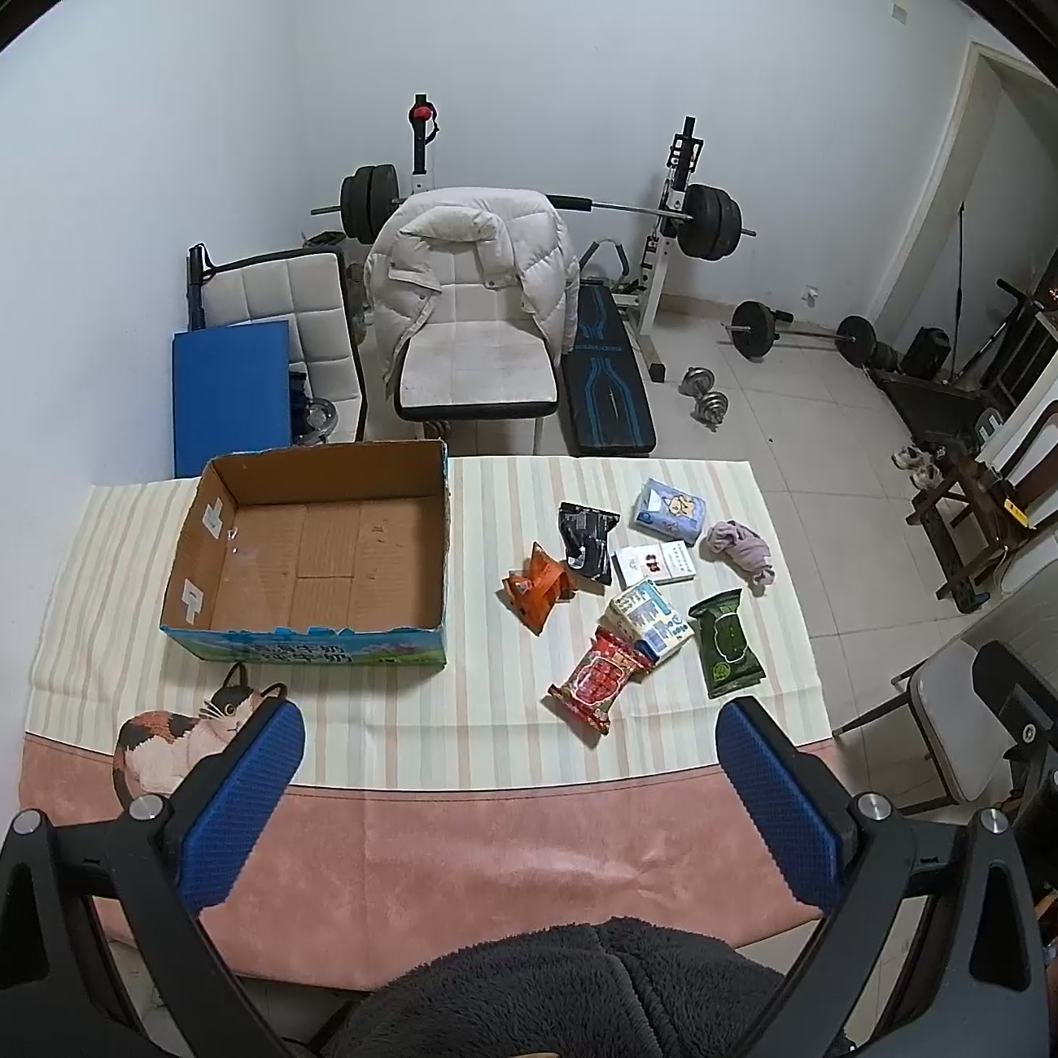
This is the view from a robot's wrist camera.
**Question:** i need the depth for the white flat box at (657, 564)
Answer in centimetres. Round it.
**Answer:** 63 centimetres

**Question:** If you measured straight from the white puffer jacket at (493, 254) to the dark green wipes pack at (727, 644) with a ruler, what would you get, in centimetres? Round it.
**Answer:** 114 centimetres

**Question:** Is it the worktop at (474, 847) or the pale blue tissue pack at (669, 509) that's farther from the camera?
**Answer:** the pale blue tissue pack

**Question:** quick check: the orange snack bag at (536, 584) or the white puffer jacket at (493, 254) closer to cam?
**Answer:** the orange snack bag

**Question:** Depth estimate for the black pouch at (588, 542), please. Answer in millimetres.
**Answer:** 629 millimetres

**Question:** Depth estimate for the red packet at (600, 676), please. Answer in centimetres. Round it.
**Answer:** 54 centimetres

